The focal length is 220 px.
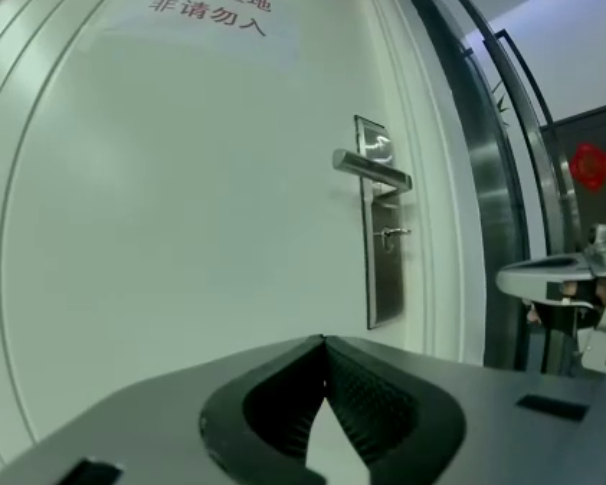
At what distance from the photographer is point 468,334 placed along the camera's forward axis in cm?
38.1

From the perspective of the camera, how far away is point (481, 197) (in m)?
0.459

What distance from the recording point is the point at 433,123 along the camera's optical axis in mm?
354

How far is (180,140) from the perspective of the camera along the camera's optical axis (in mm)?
209

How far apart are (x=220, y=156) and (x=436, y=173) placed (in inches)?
14.11

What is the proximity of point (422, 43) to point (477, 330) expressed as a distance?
0.854 meters

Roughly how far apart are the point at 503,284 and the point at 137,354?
385mm

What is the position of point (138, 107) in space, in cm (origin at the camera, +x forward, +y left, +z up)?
(18.8, 18.7, 14.6)

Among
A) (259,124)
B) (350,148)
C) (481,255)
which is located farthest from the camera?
(481,255)

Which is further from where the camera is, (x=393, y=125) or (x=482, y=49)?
(x=482, y=49)

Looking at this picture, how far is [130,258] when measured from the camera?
0.182 meters

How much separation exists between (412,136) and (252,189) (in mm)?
309

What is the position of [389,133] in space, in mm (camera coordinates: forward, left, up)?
(359, -161, 207)

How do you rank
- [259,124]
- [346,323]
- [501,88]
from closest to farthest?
[259,124] → [346,323] → [501,88]

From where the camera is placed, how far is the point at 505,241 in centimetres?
40.9

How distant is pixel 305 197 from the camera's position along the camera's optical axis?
270mm

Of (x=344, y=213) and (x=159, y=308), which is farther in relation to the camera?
(x=344, y=213)

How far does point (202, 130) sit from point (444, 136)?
1.421ft

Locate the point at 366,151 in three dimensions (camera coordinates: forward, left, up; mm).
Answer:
(321, -101, 146)

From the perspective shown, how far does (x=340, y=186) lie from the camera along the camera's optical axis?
0.970 feet

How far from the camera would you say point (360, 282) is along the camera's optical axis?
295 millimetres

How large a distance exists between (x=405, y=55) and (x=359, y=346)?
59.5 cm

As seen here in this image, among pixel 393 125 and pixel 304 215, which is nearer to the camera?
pixel 304 215
